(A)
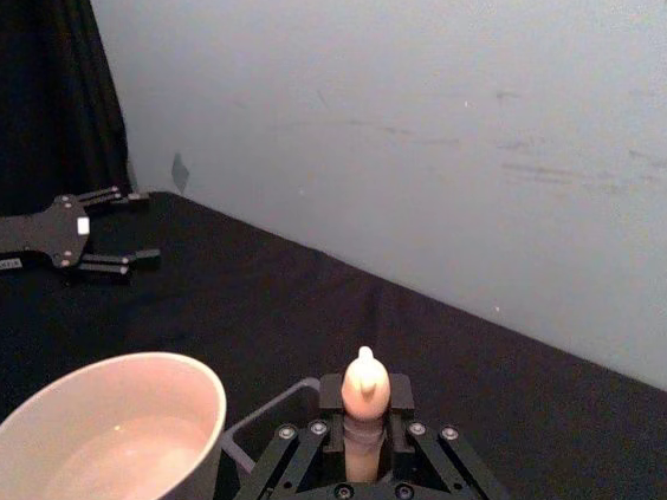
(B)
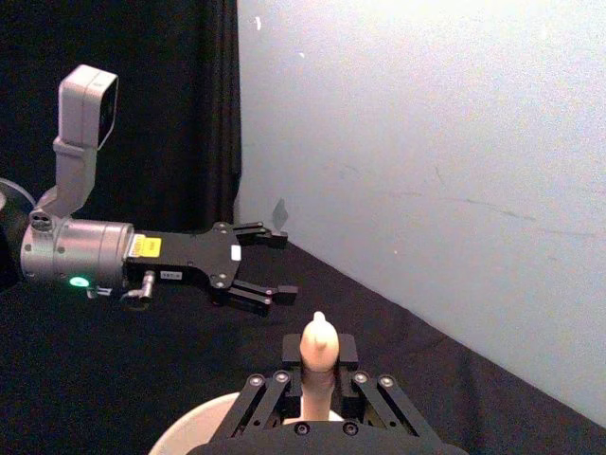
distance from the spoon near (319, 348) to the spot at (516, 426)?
About 30.9 cm.

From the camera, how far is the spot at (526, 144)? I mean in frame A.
About 38.7 cm.

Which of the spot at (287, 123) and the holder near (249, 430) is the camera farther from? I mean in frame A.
The spot at (287, 123).

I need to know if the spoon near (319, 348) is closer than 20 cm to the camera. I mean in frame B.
Yes.

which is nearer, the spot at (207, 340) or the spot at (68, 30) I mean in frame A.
The spot at (207, 340).

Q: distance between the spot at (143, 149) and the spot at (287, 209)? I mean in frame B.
About 39.1 cm.

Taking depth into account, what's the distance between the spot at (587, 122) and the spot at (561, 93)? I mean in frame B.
About 3.8 cm.

